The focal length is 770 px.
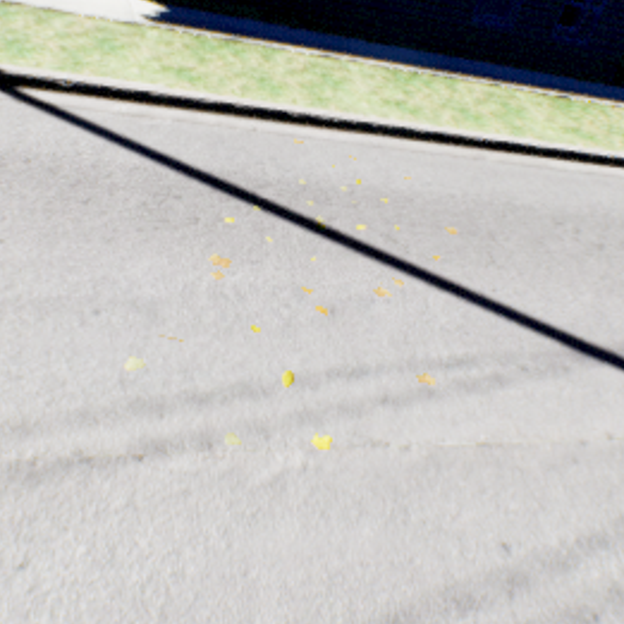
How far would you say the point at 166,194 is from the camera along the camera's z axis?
582cm

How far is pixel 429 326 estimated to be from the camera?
213 inches

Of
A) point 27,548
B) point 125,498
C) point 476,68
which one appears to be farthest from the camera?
point 476,68

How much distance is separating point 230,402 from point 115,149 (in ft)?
9.67

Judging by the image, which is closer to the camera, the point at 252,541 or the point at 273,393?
the point at 252,541

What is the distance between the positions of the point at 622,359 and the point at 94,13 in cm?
681

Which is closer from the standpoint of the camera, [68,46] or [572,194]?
[68,46]

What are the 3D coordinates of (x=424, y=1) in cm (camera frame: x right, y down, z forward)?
(221, -614, 1441)

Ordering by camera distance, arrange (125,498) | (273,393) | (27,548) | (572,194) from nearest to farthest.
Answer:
(27,548), (125,498), (273,393), (572,194)

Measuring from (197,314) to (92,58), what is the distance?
13.1 ft

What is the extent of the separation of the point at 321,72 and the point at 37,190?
478cm

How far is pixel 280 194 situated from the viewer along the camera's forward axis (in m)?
6.38

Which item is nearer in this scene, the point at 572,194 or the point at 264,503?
the point at 264,503

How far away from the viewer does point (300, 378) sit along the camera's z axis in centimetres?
456

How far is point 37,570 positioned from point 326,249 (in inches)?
130

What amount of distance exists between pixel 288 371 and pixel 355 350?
23.3 inches

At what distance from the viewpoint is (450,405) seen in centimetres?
478

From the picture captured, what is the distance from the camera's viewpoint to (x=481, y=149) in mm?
8785

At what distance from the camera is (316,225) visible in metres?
6.11

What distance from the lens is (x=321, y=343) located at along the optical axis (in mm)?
4892

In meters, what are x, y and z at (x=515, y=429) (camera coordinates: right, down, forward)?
(1.19, 0.65, 4.79)

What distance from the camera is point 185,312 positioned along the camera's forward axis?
4.73 meters

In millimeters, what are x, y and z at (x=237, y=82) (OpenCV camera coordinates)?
(-815, -2512, 7998)
